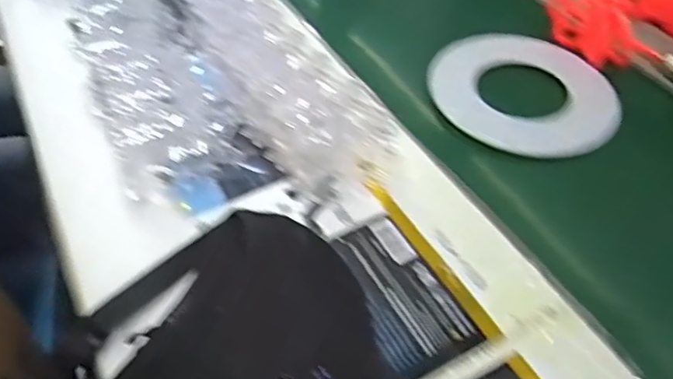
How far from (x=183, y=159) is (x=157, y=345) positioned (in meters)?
0.185

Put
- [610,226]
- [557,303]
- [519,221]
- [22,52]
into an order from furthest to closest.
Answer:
[519,221] > [610,226] > [22,52] > [557,303]

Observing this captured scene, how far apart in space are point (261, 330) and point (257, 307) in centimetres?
1.6

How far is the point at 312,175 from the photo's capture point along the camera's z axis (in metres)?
0.524

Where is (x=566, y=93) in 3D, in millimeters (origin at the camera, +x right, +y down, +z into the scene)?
(253, -106, 642)

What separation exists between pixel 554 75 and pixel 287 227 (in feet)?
1.282

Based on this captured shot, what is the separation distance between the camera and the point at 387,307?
456 mm

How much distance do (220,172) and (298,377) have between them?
21.7cm

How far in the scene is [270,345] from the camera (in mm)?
389

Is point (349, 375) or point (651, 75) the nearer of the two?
point (349, 375)

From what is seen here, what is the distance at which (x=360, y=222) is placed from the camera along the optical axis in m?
0.511

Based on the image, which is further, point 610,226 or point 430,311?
point 610,226

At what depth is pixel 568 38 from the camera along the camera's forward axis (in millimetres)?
693

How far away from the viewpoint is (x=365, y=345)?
41.1cm

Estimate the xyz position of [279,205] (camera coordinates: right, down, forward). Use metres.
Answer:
(-0.052, 0.014, 0.515)

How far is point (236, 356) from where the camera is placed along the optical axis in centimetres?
37.8

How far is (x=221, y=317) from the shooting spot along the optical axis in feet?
1.277

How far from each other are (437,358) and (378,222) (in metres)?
0.131

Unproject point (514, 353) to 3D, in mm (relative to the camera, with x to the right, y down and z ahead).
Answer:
(132, 121, 435)

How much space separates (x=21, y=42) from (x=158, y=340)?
49.5 cm

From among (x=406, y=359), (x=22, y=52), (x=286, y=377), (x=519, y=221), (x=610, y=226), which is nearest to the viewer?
(x=286, y=377)

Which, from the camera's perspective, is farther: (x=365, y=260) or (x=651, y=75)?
(x=651, y=75)

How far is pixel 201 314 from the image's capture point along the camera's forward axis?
1.302 ft
